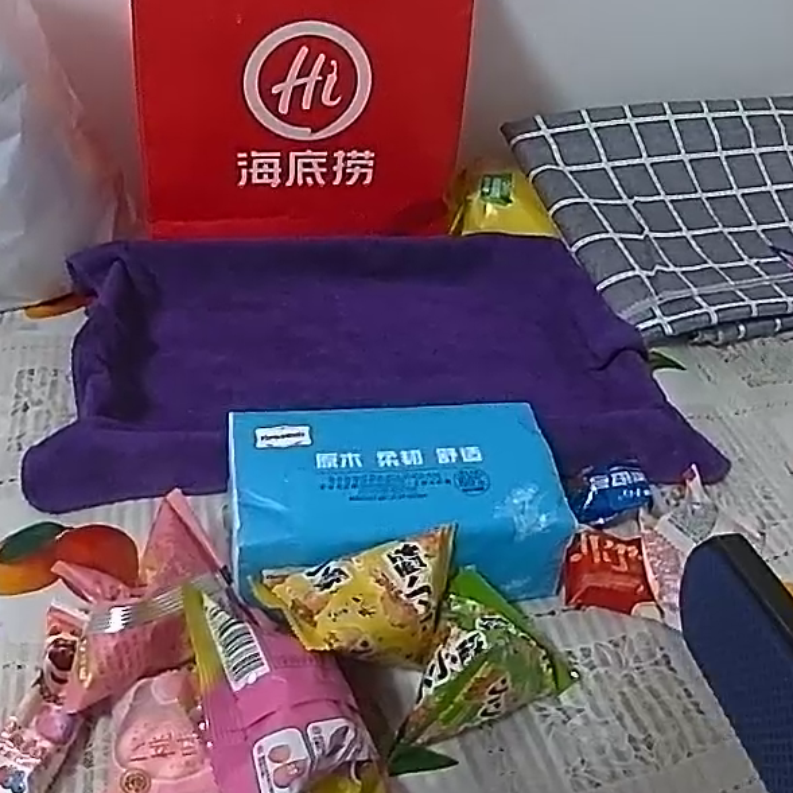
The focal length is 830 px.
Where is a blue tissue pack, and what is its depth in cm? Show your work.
Position in the image: (395, 494)
Edge pixels: (230, 501), (568, 501)
Apparent size = 568 - 230 = 338 px
Actual size ≈ 15.4 cm
Depth = focal length * actual size / apparent size = 830 * 15.4 / 338 = 37.8 cm
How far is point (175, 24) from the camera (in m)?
0.496
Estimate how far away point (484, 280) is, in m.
0.605
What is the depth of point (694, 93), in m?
0.740
